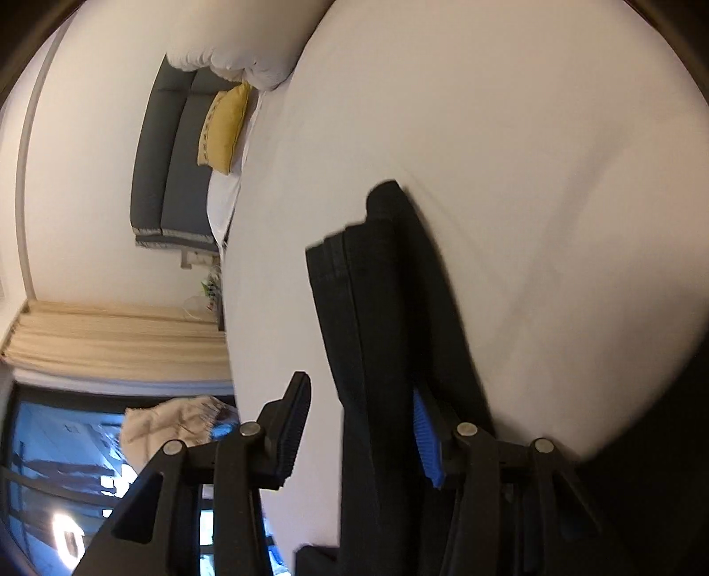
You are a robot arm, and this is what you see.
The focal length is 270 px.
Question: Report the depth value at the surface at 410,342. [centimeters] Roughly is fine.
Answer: around 12 centimeters

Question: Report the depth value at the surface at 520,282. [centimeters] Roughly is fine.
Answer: around 8 centimeters

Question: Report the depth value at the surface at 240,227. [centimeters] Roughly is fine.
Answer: around 69 centimeters

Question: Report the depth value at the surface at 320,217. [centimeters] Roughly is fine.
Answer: around 23 centimeters

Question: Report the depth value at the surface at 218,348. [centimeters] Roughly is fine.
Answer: around 152 centimeters

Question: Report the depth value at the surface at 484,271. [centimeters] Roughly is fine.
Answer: around 10 centimeters

